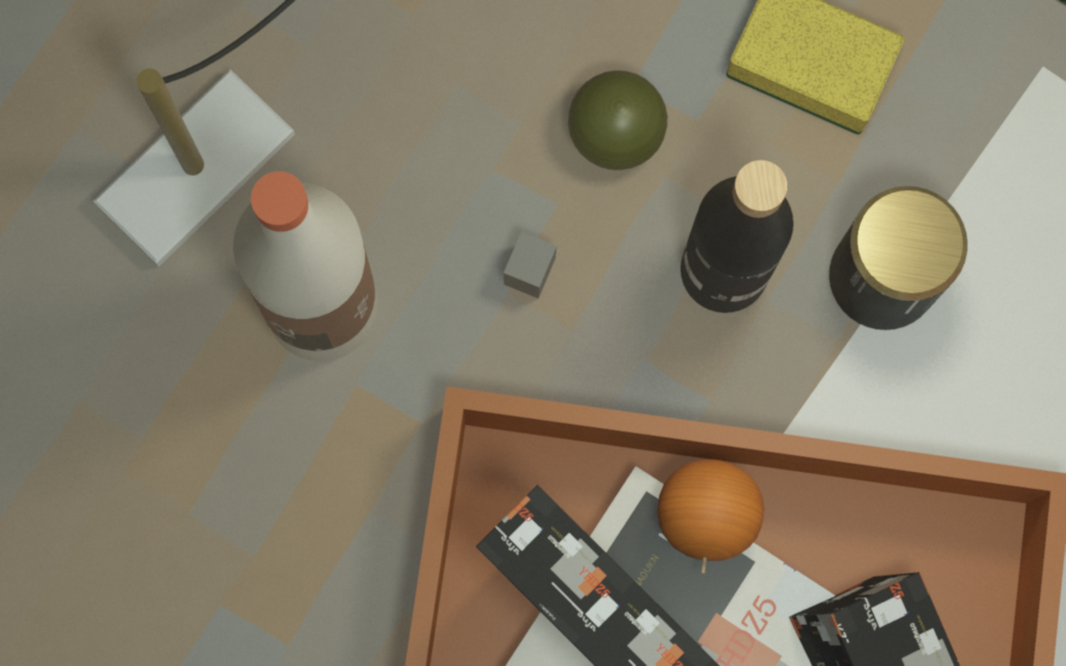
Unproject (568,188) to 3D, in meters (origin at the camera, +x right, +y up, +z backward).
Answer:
(0.024, 0.098, -1.583)

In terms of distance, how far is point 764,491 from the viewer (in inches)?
60.76

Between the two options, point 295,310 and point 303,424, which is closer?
point 295,310

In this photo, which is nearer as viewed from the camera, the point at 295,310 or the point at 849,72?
the point at 295,310

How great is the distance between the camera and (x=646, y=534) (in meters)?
1.503

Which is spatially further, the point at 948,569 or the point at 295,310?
the point at 948,569

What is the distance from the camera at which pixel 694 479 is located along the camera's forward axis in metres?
1.449

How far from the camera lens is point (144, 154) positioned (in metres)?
1.569

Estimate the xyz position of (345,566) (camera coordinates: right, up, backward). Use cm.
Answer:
(-12.4, -15.4, -153.5)

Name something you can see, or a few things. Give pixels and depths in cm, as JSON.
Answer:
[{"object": "can", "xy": [898, 257], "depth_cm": 146.3}, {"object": "sponge", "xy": [816, 59], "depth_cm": 156.3}]

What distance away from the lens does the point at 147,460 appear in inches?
60.87

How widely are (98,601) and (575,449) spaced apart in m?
0.328

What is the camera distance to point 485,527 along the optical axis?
153.7 cm

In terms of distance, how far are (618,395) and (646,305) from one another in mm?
64

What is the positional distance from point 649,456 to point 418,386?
0.527 feet

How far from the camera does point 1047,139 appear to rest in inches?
62.70

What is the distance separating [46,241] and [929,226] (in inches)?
23.11

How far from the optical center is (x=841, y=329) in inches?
61.71
